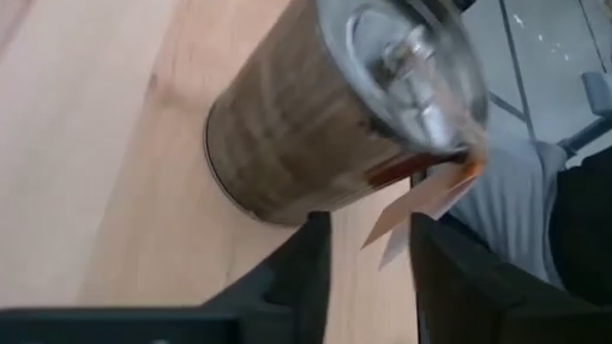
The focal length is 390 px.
Determine whether the spot at (329,142) is located at a distance greater than 10 in from the camera.
[1] No
[2] Yes
1

I need to know which is nearer the camera, the spot at (342,62) or the spot at (555,8).
[1] the spot at (342,62)
[2] the spot at (555,8)
1

Give the depth of the spot at (93,89) relative to the camera.
[1] 42 in
[2] 22 in
[3] 6 in
[4] 12 in
3

Hey, which is nearer the camera, the spot at (295,187) or the spot at (324,35)?
[1] the spot at (295,187)
[2] the spot at (324,35)
2

Tell me how far into the scene the spot at (334,128) sits, measured from the camera.
[1] 5 in
[2] 9 in
[3] 34 in
[4] 17 in
1

Not the pixel distance, the real one: how far is the spot at (93,89) from the spot at (342,62)?
[1] 7 in
[2] 4 in
[3] 2 in
2

